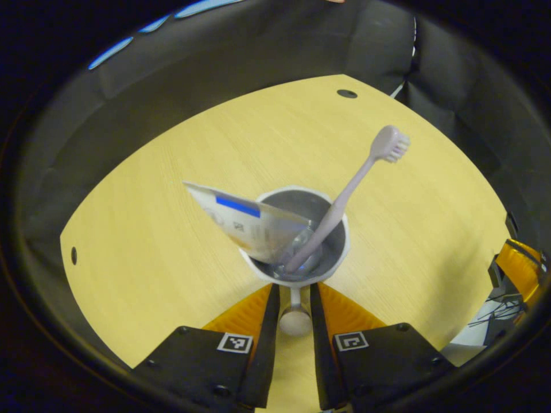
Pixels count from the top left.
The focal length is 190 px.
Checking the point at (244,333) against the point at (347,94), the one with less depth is the point at (244,333).
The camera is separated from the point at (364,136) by 13.7 inches.
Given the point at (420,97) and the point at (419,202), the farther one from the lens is the point at (420,97).
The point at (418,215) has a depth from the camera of 10.2 inches.
